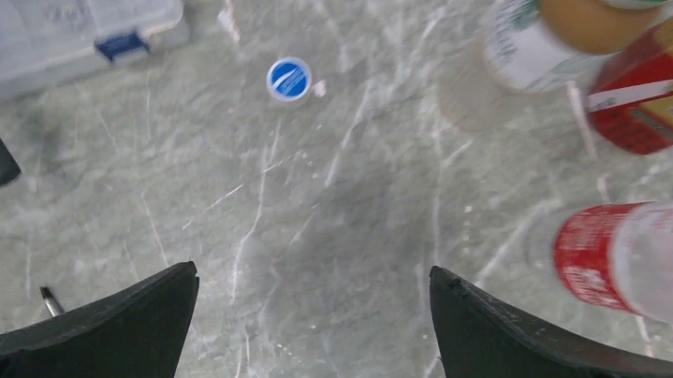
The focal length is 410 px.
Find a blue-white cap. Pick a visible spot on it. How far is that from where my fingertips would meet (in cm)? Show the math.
Where the fingertips would meet: at (311, 274), depth ~ 14.9 cm
Blue-white cap: at (289, 79), depth ~ 26.9 cm
Forward = object depth - fingertip depth = 26.9 - 14.9 = 12.0 cm
Right of the fingertips ~ -2.0 cm
Down from the fingertips ~ -11.5 cm
Total distance = sqrt(forward**2 + right**2 + down**2) = sqrt(12.0**2 + (-2.0)**2 + (-11.5)**2) = 16.7 cm
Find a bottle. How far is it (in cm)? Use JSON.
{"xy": [634, 254], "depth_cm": 18.4}
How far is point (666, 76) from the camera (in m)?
0.227
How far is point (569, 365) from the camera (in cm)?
6.6
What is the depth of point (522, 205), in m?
0.289
